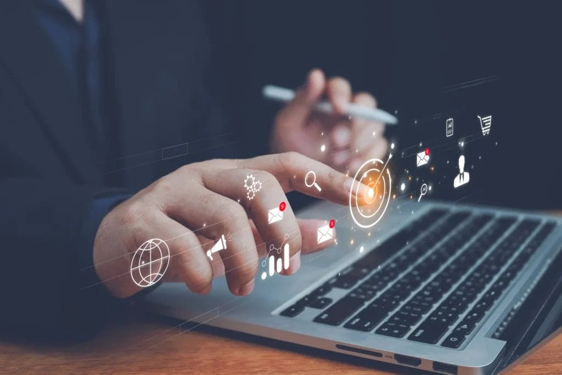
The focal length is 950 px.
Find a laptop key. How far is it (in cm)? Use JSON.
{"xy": [339, 311], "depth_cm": 56.5}
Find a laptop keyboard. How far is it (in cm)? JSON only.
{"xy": [428, 276], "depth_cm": 64.0}
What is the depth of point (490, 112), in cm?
67.8
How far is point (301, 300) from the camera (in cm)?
58.0
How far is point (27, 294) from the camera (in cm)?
49.8
